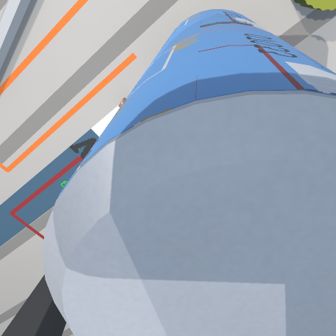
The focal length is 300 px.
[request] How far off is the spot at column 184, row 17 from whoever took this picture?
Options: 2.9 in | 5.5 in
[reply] 5.5 in
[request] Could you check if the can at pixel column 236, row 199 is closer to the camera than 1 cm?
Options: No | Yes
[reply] No
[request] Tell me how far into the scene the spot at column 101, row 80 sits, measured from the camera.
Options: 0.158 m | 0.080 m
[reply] 0.158 m
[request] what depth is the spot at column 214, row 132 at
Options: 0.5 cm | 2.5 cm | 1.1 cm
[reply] 2.5 cm
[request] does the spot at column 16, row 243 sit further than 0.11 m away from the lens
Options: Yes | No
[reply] Yes
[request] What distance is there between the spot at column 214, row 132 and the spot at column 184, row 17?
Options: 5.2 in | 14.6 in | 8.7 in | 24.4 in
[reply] 5.2 in
